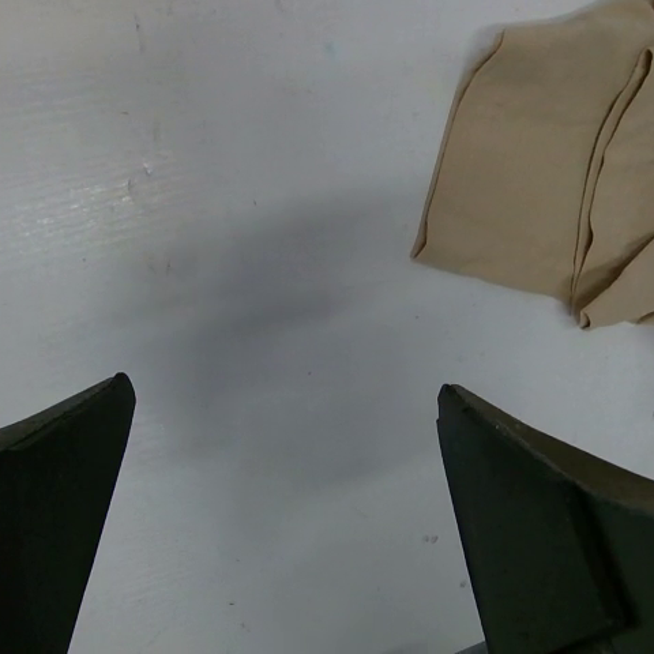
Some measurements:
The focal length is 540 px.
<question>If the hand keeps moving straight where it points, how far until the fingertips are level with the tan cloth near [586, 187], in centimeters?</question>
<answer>16.8</answer>
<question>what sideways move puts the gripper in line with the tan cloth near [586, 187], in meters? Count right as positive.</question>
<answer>0.160</answer>
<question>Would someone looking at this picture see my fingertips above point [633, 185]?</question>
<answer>no</answer>
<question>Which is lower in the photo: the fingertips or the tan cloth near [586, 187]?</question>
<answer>the fingertips</answer>
